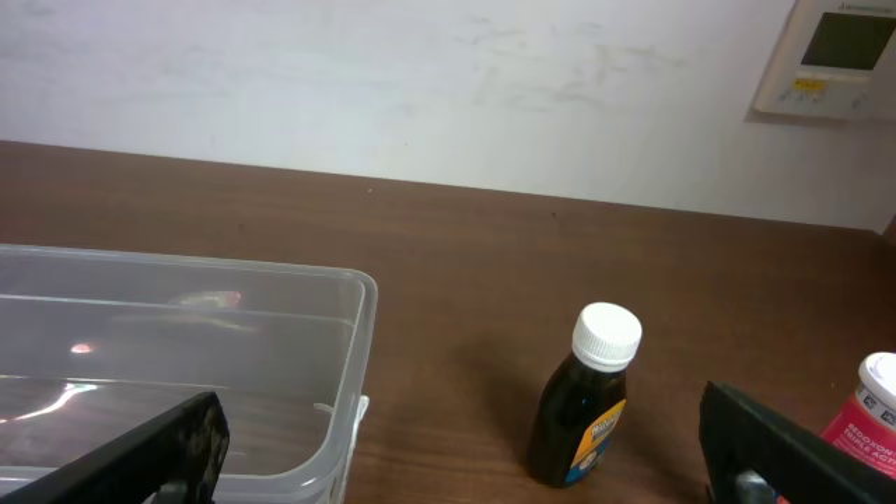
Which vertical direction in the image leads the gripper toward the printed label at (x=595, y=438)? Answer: down
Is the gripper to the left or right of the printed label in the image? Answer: left
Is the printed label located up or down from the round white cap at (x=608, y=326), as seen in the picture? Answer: down
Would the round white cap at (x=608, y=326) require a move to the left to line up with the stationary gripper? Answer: Yes.
